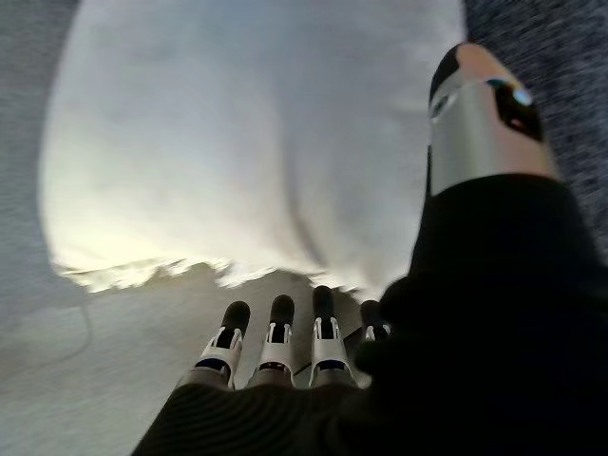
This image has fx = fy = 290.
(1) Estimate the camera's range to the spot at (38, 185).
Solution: 28.7 centimeters
